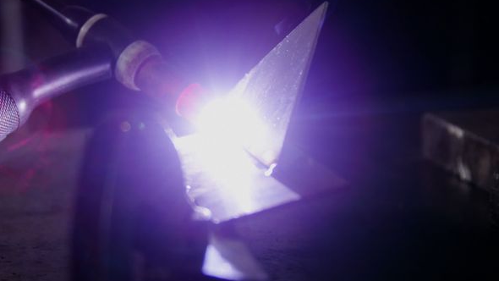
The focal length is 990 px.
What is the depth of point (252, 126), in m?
0.61
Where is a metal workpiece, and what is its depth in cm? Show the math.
Pixel: (280, 85)
Opposite edges: (253, 154), (324, 2)
Span in the image = sqrt((324 - 253)**2 + (154 - 2)**2) = 168 px
Real span ~ 10.1 cm
Distance = focal length * real span / span in the image = 990 * 10.1 / 168 = 59.5 cm
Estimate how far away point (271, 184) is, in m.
0.67
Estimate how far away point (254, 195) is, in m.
0.65
